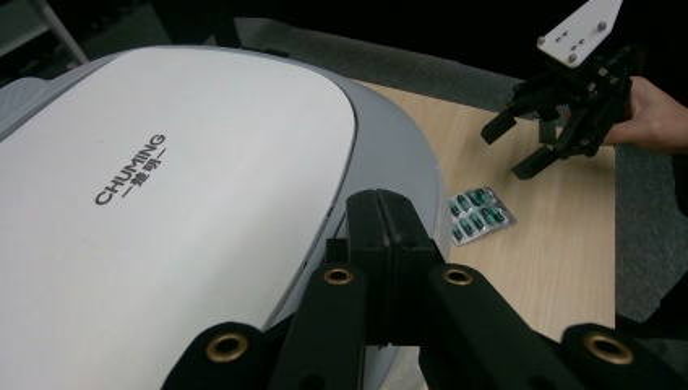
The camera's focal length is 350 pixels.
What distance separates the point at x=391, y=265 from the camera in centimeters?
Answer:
8.0
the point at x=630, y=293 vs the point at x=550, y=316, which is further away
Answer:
point at x=630, y=293
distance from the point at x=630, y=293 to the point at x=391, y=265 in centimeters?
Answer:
124.4
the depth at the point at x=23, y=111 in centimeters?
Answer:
15.6
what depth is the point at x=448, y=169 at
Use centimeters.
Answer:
45.7
